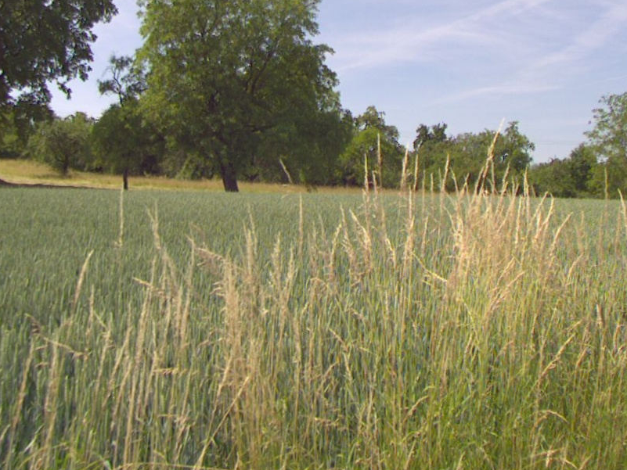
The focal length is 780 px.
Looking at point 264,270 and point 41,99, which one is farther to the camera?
point 41,99

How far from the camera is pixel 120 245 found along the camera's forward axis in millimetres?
7633

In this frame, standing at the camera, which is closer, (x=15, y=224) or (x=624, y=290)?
(x=624, y=290)

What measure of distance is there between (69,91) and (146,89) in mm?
14519

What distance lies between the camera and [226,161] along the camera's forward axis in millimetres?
46394

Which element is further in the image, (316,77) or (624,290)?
(316,77)

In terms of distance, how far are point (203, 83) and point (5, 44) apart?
15067 millimetres

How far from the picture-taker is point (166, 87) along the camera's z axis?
45.1 meters

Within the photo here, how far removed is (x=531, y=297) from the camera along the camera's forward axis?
16.3ft

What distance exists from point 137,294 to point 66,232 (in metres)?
4.50

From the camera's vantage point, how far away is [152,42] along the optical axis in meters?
45.9

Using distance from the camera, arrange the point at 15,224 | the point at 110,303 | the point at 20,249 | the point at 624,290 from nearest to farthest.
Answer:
1. the point at 110,303
2. the point at 624,290
3. the point at 20,249
4. the point at 15,224

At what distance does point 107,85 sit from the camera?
48174mm

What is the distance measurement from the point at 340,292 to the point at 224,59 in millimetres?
41275

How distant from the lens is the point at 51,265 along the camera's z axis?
5.56 metres

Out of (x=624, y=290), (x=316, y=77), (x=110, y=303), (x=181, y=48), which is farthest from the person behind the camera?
(x=316, y=77)

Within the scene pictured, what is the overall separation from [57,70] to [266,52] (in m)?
14.3

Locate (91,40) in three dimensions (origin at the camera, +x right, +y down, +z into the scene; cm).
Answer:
(-1615, -1358, 5476)

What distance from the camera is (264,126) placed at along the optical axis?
49038 millimetres

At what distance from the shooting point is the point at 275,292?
467 cm

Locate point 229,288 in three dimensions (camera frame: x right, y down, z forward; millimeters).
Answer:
(-546, 331, 4996)

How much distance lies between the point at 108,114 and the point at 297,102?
510 inches

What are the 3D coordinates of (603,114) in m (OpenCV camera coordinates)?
(28.60, -11.57, 79.26)
